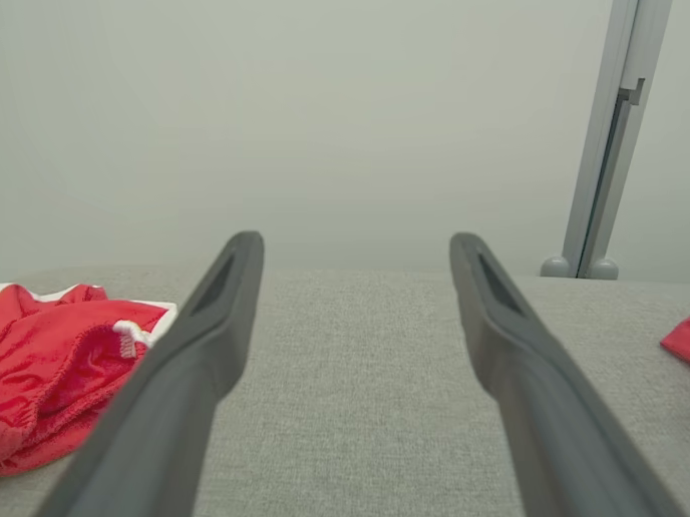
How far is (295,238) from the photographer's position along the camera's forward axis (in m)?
0.743

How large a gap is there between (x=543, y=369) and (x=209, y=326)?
0.052 meters

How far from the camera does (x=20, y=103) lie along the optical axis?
2.264 feet

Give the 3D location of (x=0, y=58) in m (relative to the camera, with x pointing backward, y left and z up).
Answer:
(-0.661, 0.469, 0.273)

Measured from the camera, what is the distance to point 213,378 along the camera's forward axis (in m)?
0.082

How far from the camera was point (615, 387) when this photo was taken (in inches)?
11.52

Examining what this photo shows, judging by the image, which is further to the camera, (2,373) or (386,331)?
(386,331)

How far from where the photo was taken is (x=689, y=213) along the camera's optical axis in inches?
25.78

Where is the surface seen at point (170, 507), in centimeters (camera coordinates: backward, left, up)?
(-6.6, 2.2, -3.2)

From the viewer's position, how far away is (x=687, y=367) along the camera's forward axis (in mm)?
307

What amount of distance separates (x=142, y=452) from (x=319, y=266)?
0.690 m

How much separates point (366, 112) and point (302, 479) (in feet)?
1.633

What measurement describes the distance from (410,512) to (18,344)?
24.1 cm

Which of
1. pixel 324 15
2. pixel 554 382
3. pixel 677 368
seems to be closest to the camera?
pixel 554 382

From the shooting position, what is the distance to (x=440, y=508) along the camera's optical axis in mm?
229

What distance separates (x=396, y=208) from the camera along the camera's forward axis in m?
0.701

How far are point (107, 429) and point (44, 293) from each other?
0.421 metres

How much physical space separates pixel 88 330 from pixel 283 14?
18.39 inches

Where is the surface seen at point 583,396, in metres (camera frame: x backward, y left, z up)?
(-0.067, -0.033, -0.019)

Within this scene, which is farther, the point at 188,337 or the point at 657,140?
the point at 657,140

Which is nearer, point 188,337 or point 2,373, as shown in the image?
point 188,337

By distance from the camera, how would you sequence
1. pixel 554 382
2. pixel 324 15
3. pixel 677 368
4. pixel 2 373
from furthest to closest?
pixel 324 15, pixel 677 368, pixel 2 373, pixel 554 382

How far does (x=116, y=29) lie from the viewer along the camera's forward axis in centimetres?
62.6
